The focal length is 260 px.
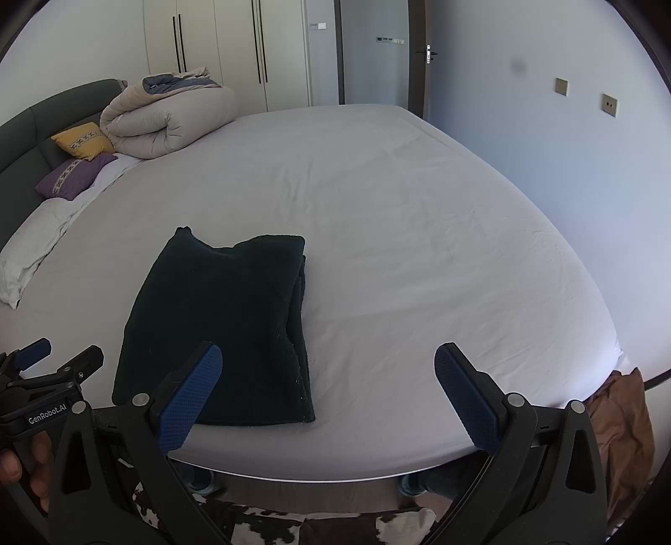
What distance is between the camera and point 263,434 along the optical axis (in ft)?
0.440

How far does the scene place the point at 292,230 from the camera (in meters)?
0.268

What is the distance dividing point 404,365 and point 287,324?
0.087 metres

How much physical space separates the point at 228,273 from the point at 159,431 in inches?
6.46

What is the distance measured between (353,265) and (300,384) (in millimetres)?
120

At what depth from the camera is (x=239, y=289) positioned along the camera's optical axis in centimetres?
19.4

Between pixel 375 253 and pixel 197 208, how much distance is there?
25.1 cm

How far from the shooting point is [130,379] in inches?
5.40

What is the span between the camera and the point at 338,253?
0.802 feet

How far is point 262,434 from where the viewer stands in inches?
5.28

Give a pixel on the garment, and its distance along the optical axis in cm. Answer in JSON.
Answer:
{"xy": [218, 331], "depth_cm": 17.0}

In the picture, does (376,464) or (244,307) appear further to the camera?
(244,307)

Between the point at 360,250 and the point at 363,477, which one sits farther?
the point at 360,250

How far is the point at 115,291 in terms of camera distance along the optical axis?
0.209 metres

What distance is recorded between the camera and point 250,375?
5.92 inches

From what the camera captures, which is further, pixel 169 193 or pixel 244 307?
pixel 169 193

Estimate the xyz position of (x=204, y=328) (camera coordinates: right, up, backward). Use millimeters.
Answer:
(-95, -40, -168)

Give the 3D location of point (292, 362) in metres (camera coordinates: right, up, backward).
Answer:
(-0.028, -0.057, -0.156)
